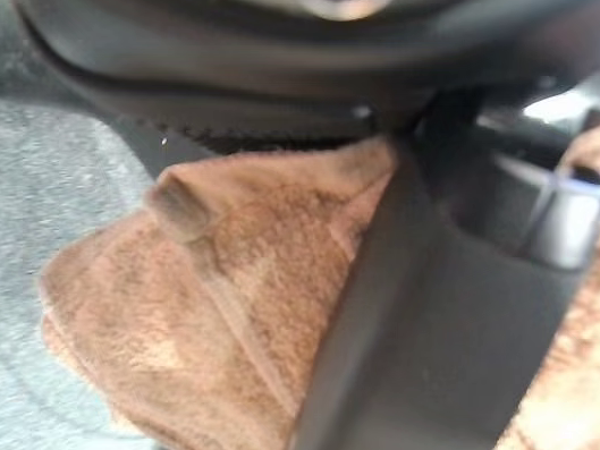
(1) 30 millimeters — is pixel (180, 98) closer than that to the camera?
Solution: No
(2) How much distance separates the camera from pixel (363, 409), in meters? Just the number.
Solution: 0.074
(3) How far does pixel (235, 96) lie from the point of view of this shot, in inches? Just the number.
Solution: 2.8
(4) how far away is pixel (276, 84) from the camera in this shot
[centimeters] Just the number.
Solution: 6.7
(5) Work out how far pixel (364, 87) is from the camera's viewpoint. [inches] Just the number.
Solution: 2.6
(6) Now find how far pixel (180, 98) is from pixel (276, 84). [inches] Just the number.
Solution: 0.8
